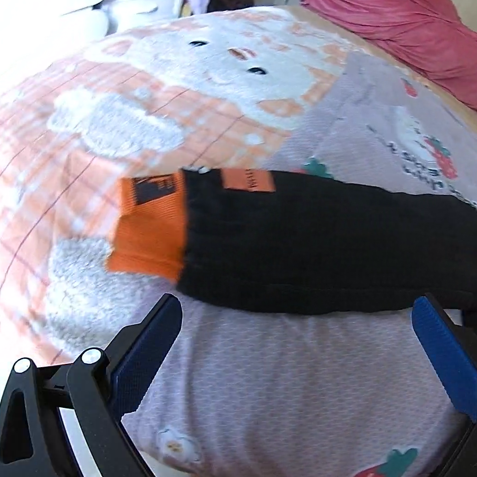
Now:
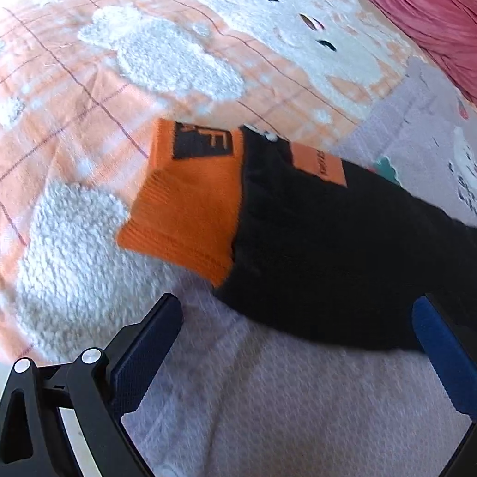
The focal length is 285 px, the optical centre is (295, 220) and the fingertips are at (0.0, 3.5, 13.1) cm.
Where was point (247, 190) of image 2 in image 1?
[188, 214]
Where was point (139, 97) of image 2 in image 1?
[105, 165]
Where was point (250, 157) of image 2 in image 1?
[188, 190]
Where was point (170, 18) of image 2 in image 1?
[115, 91]
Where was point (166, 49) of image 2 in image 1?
[117, 120]
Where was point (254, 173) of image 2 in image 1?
[191, 201]
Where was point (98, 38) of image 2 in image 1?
[63, 125]
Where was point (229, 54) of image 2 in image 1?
[168, 109]
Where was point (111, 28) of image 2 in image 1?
[71, 112]
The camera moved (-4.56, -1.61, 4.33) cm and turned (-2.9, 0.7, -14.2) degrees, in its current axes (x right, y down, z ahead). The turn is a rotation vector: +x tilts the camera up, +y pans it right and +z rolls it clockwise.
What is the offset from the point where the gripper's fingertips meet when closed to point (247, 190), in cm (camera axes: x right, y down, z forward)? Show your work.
Same point in image 1: (188, 214)
Lens distortion: too large to triangulate
Depth by eye ≈ 13.8 cm
Right of the camera = (x - centre x) · depth / focal length = (247 - 295) · 13.8 / 285 = -2.3 cm
Down from the camera = (y - centre y) · depth / focal length = (190 - 220) · 13.8 / 285 = -1.5 cm
From the fingertips = (right, down, depth) - fingertips = (-2.3, -1.5, 13.8) - (0.0, 3.5, 13.1) = (-2.3, -5.0, 0.7) cm
Between the fingers? no
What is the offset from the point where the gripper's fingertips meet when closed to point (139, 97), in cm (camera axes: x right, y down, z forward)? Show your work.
Same point in image 1: (105, 165)
Lens distortion: too large to triangulate
Depth by eye ≈ 14.4 cm
Right of the camera ≈ -9.5 cm
Down from the camera ≈ -7.5 cm
From the fingertips = (right, down, depth) - fingertips = (-9.5, -7.5, 14.4) - (0.0, 3.5, 13.1) = (-9.5, -11.0, 1.3) cm
Between the fingers? no
